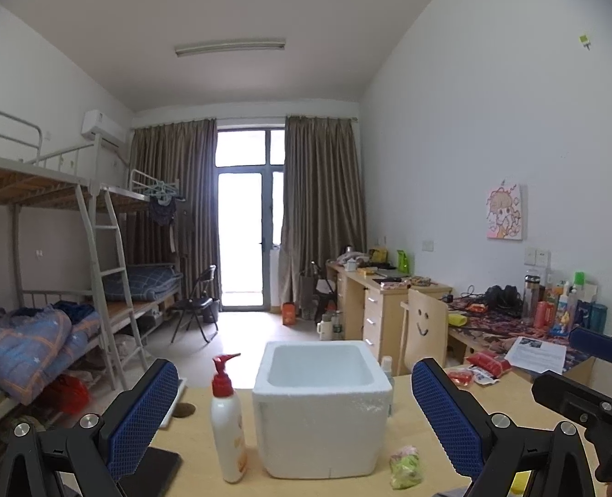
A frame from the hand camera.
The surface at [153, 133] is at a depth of 3.46 m.
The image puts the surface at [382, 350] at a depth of 1.78 m.
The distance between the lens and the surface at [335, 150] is 3.79 m.
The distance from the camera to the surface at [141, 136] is 3.44 m.
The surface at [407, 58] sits 2.22 m from the camera.
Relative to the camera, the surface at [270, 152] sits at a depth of 3.86 m.
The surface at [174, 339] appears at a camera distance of 2.62 m.
